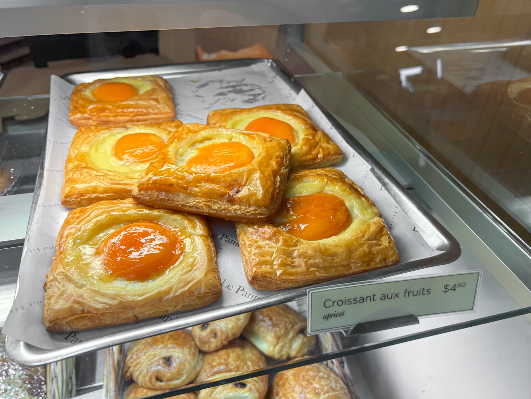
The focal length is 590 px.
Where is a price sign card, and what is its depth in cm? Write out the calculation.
Location: (390, 300)
Edge pixels: (309, 312), (478, 288)
Size in the image = sqrt((478 - 309)^2 + (312 - 288)^2) = 171 px
Physical size ≈ 9.9 cm
Depth = focal length * physical size / size in the image = 590 * 9.9 / 171 = 34.2 cm
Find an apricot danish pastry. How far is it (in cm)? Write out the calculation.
Location: (128, 265)
Edge pixels: (45, 284), (214, 249)
Size in the image = sqrt((214 - 45)^2 + (284 - 249)^2) = 173 px
Physical size ≈ 11.5 cm
Depth = focal length * physical size / size in the image = 590 * 11.5 / 173 = 39.2 cm
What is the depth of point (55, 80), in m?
0.582
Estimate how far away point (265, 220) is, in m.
0.430
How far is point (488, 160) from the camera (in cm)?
42.8
